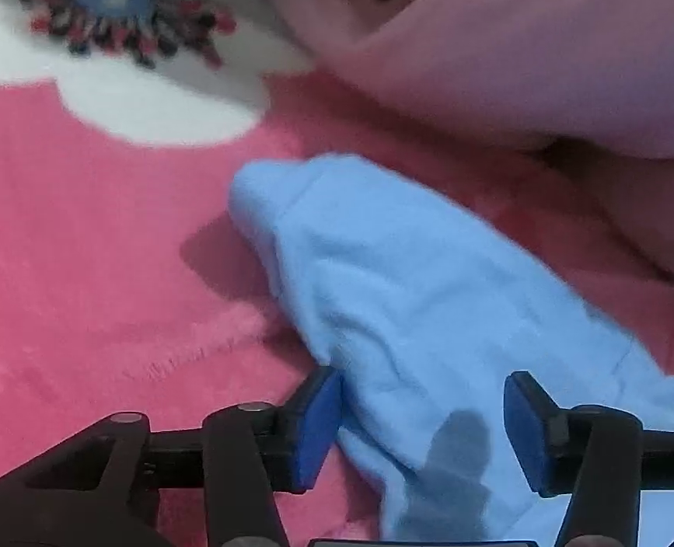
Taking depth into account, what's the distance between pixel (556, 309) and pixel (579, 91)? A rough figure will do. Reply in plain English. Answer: roughly 9 centimetres
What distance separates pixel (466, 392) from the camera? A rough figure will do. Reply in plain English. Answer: Around 16 centimetres.
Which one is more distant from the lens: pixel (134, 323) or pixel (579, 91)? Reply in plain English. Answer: Pixel (579, 91) is the farther one.
